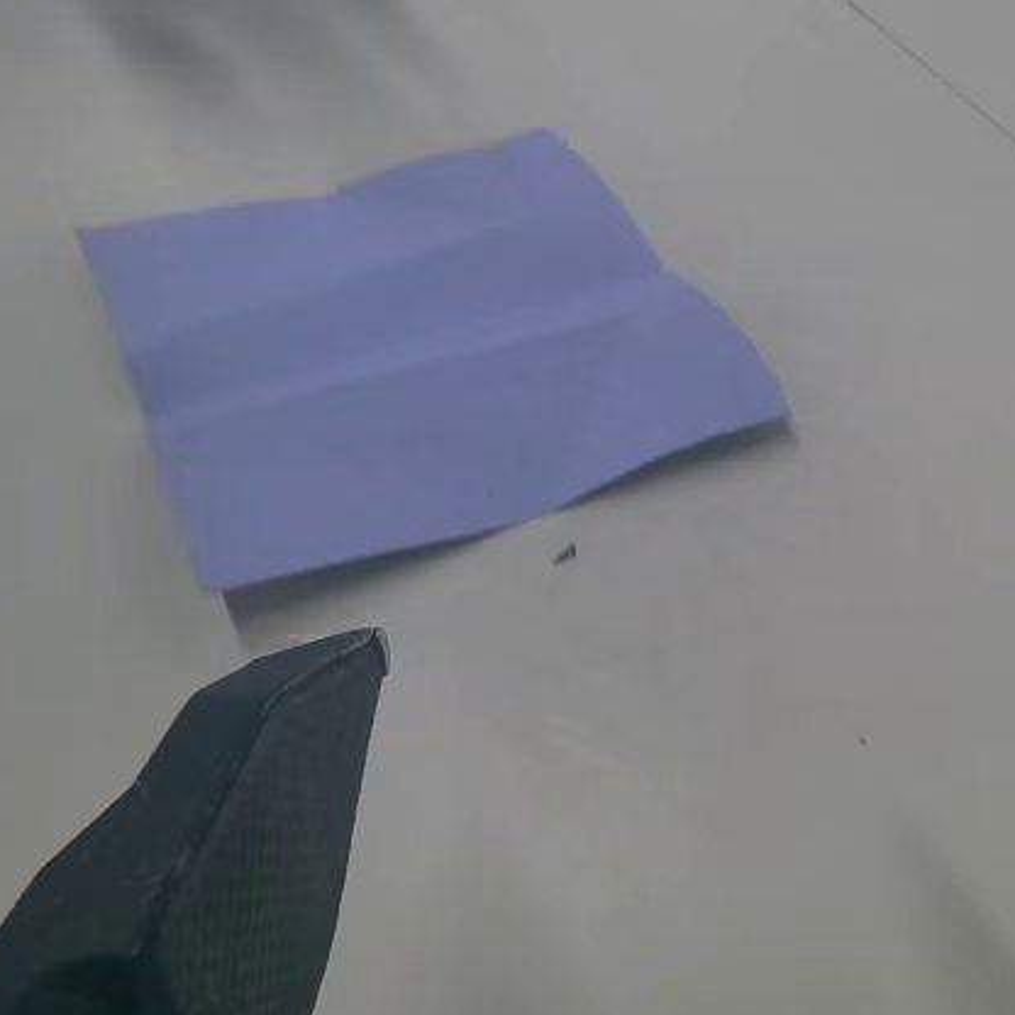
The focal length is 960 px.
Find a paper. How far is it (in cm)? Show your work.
Pixel: (413, 359)
Edge pixels: (147, 413), (695, 291)
Span in pixels = √((695 - 147)² + (413 - 291)²) = 561 px
Actual span ≈ 14.2 cm
Depth = focal length · actual span / span in pixels = 960 · 14.2 / 561 = 24.3 cm
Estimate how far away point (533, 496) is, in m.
0.220
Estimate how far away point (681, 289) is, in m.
0.261
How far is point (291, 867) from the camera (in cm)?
7.5
